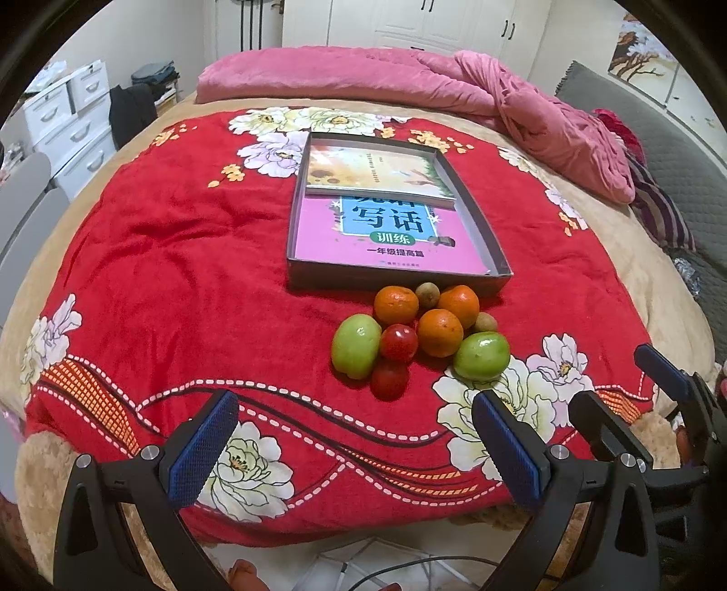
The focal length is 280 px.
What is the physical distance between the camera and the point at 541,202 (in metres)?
0.417

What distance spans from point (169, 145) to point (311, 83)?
43.2 cm

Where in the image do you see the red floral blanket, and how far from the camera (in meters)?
(182, 255), 0.247 meters

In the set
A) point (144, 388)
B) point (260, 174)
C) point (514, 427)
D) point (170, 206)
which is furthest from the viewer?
point (260, 174)

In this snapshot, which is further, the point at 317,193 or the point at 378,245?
the point at 317,193

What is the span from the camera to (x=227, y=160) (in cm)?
35.0

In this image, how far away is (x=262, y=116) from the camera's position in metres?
0.441

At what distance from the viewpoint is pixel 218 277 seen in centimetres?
24.2

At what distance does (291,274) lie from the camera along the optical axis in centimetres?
24.3

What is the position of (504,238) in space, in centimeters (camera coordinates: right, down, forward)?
(20.2, -10.1, 34.1)

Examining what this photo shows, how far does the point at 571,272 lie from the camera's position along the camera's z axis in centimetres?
33.3

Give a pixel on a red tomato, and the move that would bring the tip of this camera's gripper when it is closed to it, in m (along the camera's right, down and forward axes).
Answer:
(399,342), offset (0.030, -0.012, 0.074)

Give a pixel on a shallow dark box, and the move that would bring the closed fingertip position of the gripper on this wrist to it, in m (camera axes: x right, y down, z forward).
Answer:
[391, 280], offset (0.030, -0.063, 0.120)

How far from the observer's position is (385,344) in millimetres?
206

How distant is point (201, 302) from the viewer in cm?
22.6

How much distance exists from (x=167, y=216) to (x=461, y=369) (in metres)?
0.374

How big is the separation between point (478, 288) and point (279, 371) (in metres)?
0.206

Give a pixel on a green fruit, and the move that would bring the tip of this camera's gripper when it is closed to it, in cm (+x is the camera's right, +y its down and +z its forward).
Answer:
[356,346], offset (-0.2, -0.9, 8.0)

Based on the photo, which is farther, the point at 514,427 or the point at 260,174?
the point at 260,174

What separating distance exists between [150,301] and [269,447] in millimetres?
179

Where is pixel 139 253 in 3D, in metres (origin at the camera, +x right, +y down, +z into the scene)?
(-0.261, -0.069, 0.253)
